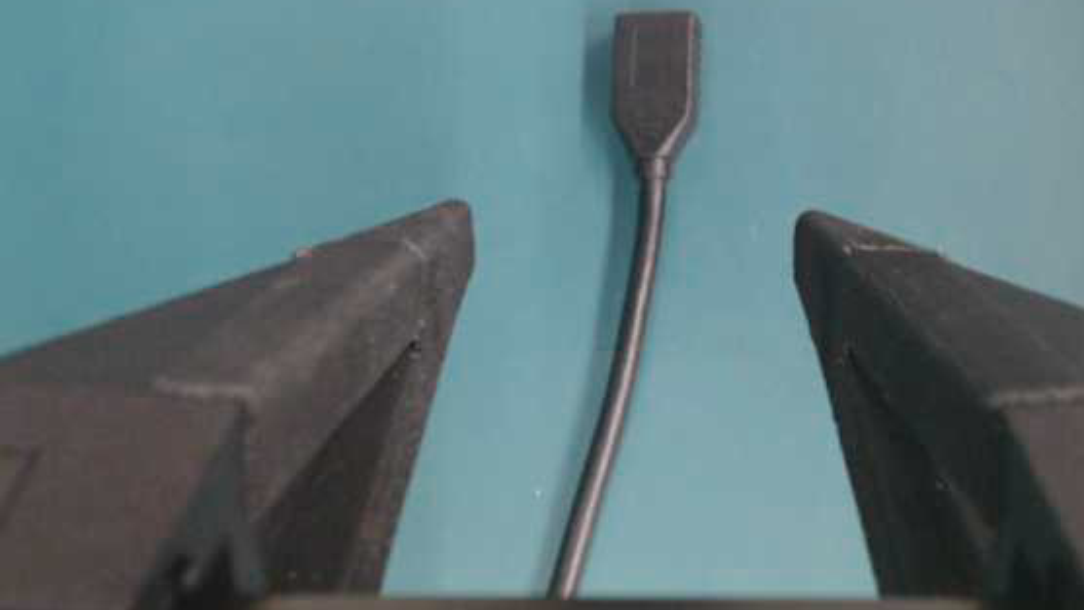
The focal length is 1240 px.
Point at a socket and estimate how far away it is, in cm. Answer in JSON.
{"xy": [658, 76], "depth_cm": 27.5}
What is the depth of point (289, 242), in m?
0.289
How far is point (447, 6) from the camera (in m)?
0.297
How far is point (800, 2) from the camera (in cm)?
29.1
